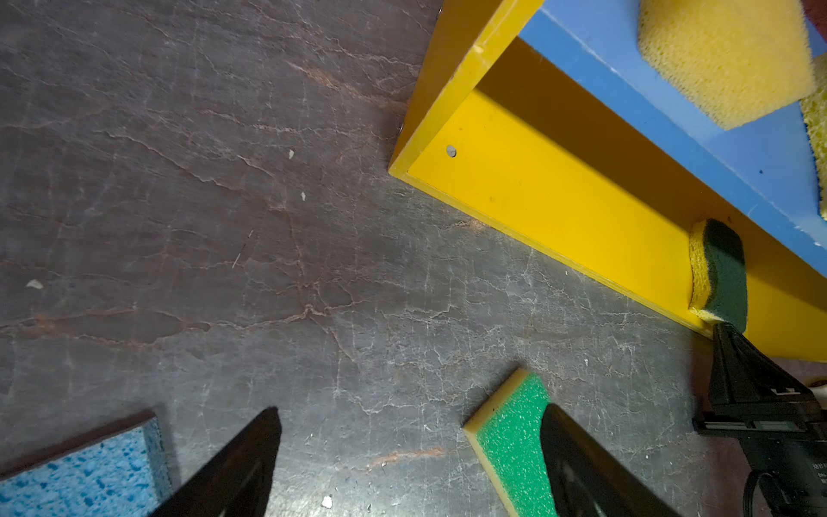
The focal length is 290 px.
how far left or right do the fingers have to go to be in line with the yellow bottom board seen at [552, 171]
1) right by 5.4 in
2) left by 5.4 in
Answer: 1
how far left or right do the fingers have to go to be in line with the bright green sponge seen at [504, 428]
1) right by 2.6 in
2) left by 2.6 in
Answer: 1
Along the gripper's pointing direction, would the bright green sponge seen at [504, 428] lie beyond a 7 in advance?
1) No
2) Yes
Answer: 1
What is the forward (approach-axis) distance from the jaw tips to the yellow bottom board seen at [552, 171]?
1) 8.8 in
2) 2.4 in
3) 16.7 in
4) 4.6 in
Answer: 1
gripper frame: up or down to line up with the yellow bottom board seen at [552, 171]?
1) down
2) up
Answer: 2
